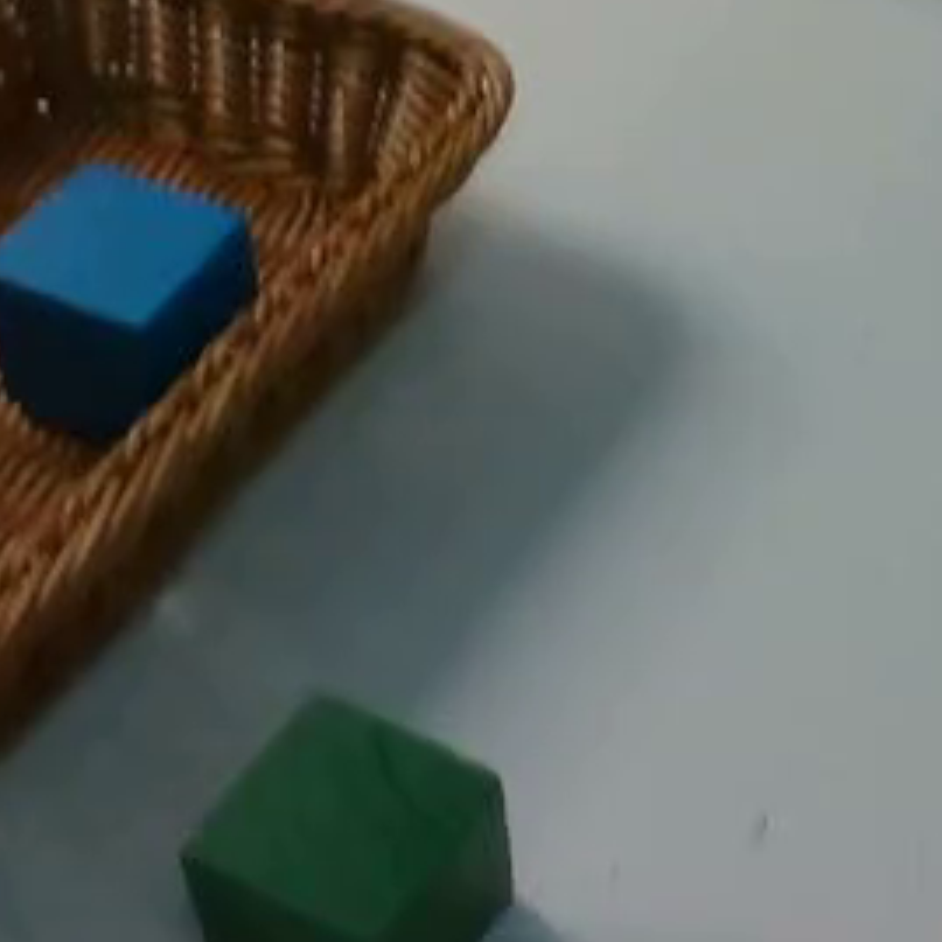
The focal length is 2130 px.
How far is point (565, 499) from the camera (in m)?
0.566
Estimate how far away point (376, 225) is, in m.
0.544
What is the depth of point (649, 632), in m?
0.537
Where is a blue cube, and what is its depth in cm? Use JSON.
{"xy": [124, 271], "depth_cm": 53.4}
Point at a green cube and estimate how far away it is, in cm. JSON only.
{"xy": [351, 866], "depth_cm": 43.3}
